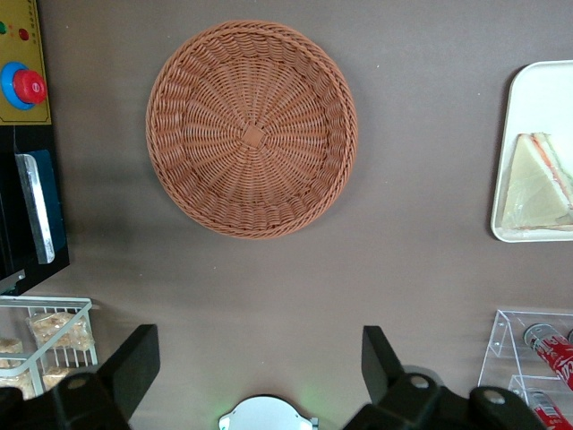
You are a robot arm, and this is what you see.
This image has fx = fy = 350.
- Pushed sideways the short way to the frame's border, which border does the sandwich hit, right or left?
[1] left
[2] right
- 2
- If this photo were printed as a transparency, would the sandwich appear on the left or right when viewed face-up?
[1] right
[2] left
- 1
